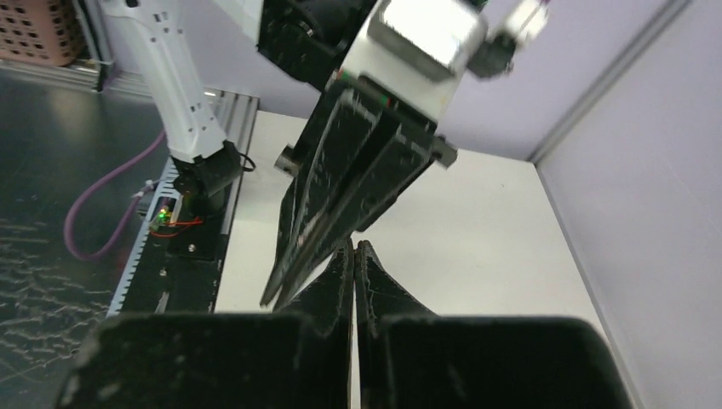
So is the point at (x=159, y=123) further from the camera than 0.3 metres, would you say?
Yes.

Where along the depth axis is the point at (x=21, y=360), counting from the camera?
Close to 0.432 metres.

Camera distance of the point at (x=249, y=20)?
0.284 metres or so.

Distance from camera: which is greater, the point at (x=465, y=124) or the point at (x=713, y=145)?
The point at (x=465, y=124).

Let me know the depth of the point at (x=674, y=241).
Roughly 0.629 metres from the viewpoint.

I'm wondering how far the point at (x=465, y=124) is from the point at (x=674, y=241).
approx 0.470 metres

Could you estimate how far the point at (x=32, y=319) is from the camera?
About 0.458 metres from the camera.

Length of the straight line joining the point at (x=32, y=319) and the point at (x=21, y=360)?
I'd say 0.049 metres.

